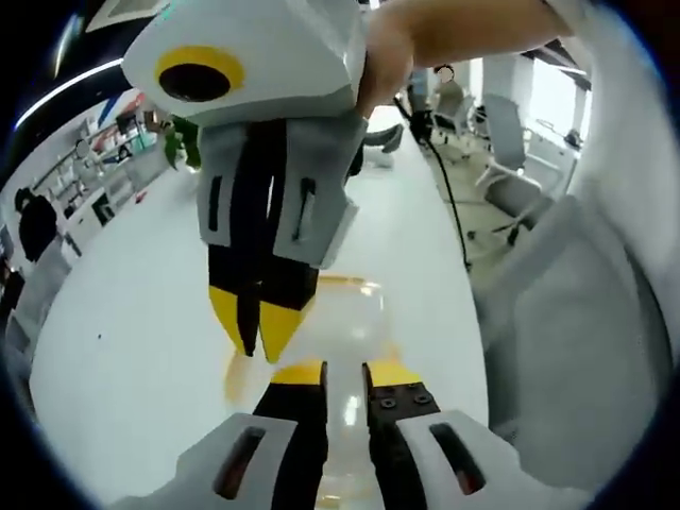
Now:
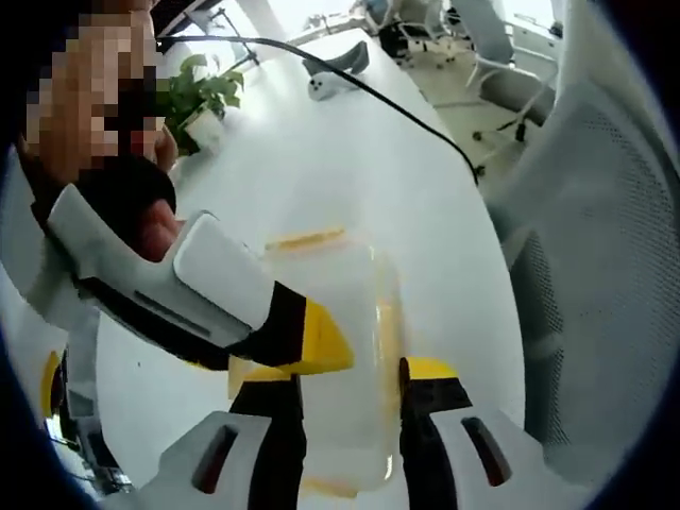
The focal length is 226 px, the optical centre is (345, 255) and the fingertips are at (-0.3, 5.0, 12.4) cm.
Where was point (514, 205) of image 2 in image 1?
[495, 295]
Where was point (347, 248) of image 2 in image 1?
[365, 294]
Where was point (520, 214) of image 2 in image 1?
[499, 303]
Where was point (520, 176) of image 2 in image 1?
[504, 270]
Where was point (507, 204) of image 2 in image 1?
[488, 295]
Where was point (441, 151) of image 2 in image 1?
[446, 233]
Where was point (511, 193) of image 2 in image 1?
[493, 285]
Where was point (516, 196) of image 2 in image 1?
[498, 286]
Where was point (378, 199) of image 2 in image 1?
[390, 262]
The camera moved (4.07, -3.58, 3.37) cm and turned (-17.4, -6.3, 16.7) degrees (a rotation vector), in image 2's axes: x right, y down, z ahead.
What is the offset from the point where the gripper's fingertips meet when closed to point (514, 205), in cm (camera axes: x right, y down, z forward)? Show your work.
In image 1: (495, 295)
Lens distortion: too large to triangulate
Estimated depth ≈ 17.3 cm
Right of the camera ≈ 16.7 cm
Down from the camera ≈ -5.0 cm
Offset = (right, down, depth) − fingertips = (16.7, -5.0, 17.3) − (-0.3, 5.0, 12.4) = (17.0, -10.0, 4.9) cm
Between the fingers? no
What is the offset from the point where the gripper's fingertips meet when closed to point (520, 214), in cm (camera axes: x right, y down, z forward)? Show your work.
In image 1: (499, 303)
Lens distortion: too large to triangulate
Estimated depth ≈ 16.9 cm
Right of the camera ≈ 17.0 cm
Down from the camera ≈ -4.1 cm
Offset = (right, down, depth) − fingertips = (17.0, -4.1, 16.9) − (-0.3, 5.0, 12.4) = (17.3, -9.1, 4.5) cm
Between the fingers? no
